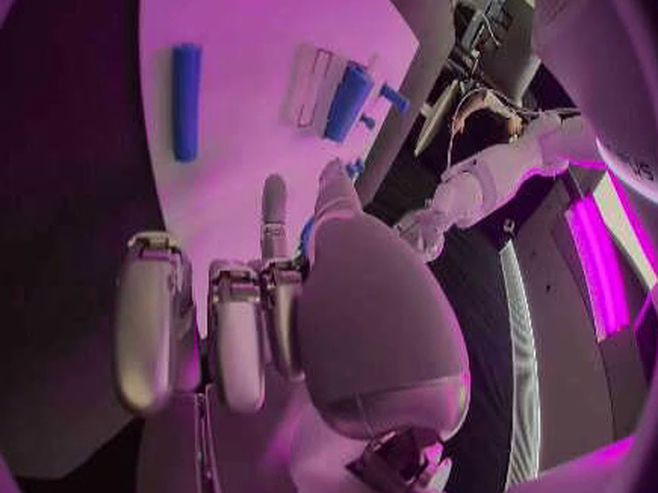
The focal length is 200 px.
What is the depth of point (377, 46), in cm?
18.4
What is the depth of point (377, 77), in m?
0.22
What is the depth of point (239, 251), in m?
0.23
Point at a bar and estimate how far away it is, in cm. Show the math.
Position in the image: (185, 100)
Edge pixels: (186, 44), (186, 161)
Size in pixels = 161 - 44 = 117 px
Physical size ≈ 4.8 cm
Depth = focal length × physical size / size in pixels = 200 × 4.8 / 117 = 8.2 cm
